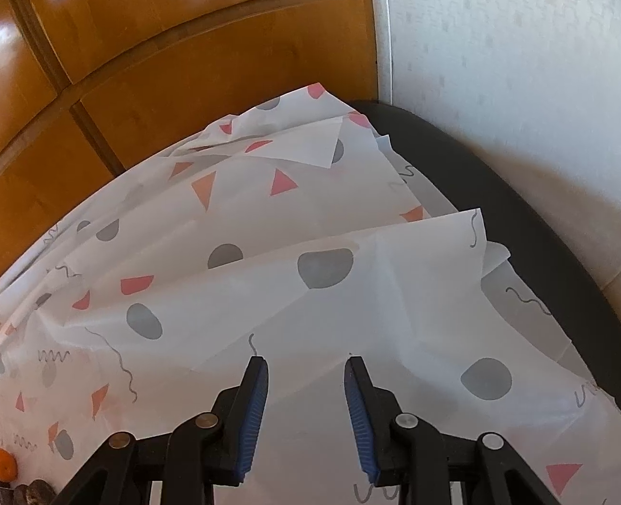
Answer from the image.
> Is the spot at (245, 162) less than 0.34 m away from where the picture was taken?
Yes
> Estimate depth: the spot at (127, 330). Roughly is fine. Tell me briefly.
Maybe 0.19 m.
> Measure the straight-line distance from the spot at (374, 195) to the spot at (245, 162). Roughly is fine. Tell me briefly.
About 0.12 m apart.
